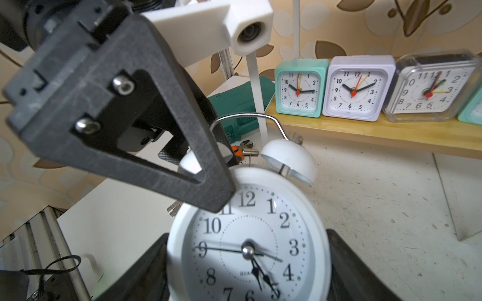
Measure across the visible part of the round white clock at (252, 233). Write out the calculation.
Real size ~ 6.9 cm
Edges: (170, 233), (326, 233)
Size in the image = 326 - 170 = 156 px
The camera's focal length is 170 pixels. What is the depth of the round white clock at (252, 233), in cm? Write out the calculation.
Depth = focal length * real size / size in the image = 170 * 6.9 / 156 = 7.5 cm
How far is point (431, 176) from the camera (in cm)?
30.3
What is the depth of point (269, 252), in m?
0.076
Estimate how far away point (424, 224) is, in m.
0.259
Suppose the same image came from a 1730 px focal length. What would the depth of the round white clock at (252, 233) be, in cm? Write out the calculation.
Depth = focal length * real size / size in the image = 1730 * 6.9 / 156 = 76.5 cm
